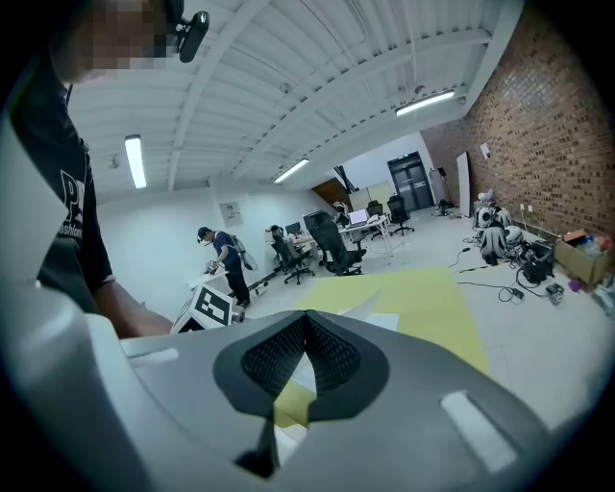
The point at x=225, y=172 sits 10.3ft from the camera.
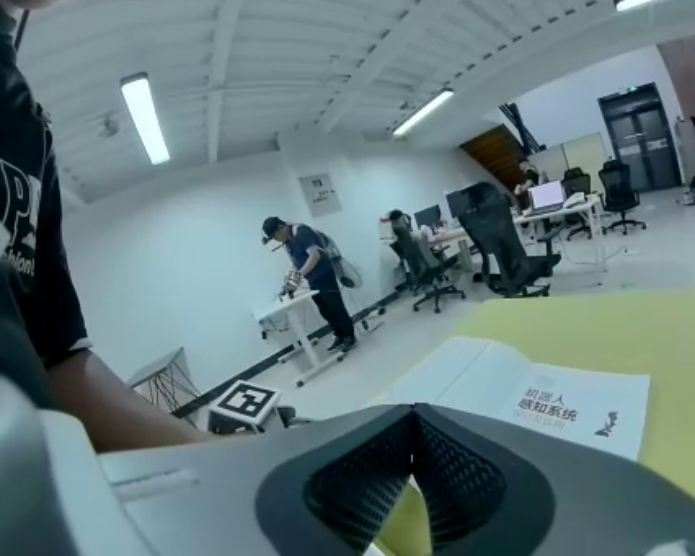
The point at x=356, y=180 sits 12.4ft from the camera.
